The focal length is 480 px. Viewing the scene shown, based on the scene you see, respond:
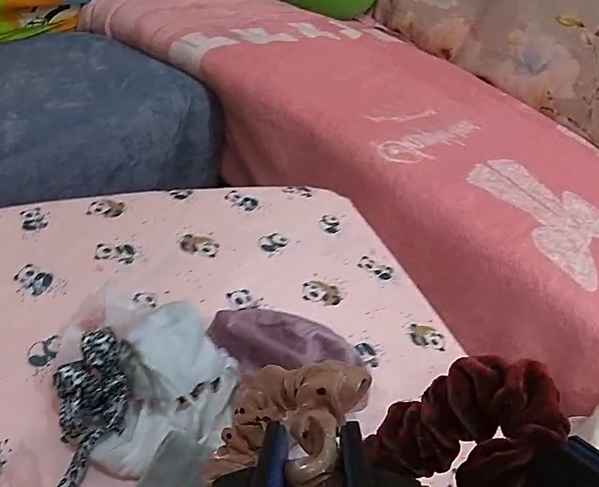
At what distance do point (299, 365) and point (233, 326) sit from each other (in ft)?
0.20

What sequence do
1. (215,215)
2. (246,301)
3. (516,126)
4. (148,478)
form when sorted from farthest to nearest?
(516,126) → (215,215) → (246,301) → (148,478)

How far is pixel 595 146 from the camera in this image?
95.4 cm

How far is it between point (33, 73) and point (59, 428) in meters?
0.62

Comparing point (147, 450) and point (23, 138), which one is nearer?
point (147, 450)

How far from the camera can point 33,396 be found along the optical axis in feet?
0.86

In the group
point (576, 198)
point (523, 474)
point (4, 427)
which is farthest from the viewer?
point (576, 198)

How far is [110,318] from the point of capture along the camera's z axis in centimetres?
29.6

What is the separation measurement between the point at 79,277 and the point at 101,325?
7.2 centimetres

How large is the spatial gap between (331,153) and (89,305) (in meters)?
0.36

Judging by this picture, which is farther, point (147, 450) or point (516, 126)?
point (516, 126)

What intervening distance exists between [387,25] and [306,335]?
1.12m

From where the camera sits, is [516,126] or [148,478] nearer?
[148,478]

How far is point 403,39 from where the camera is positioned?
116.4 cm

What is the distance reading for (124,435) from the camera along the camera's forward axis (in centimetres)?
24.8

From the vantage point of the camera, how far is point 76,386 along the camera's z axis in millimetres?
229

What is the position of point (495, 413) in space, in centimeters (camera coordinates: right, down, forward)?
(6.2, 5.2, 13.4)

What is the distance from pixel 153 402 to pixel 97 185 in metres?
0.43

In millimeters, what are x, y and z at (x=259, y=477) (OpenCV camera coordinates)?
(-9, 49, 91)

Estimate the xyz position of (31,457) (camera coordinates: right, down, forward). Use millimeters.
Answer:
(-164, 121, 232)

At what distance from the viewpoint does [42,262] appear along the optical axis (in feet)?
1.14

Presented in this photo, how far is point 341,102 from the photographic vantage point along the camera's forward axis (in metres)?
0.64

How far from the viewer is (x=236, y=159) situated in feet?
2.46
